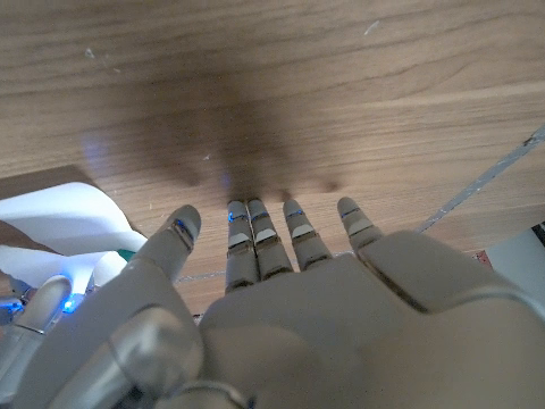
farther from camera: pixel x=220, y=245 than pixel x=463, y=19? (Y/N)
Y.
what is distance of pixel x=127, y=63 to the camera
Roughly is fine. Reply in plain English.
I'd estimate 10 centimetres.
Pixel x=107, y=38 — depth? Roughly is fine. Reply in plain English.
9 centimetres or so.
How far back from the lens is pixel x=120, y=76? Roughly is fine. Reply in plain English.
Estimated at 10 centimetres.
Need the farther of pixel x=175, y=193 and pixel x=14, y=77 from the camera. Reply in plain English.
Probably pixel x=175, y=193.
Could you work out the distance between pixel x=175, y=193 and pixel x=220, y=245? Roughly is fine. Reply in plain English.
I'd say 9 centimetres.
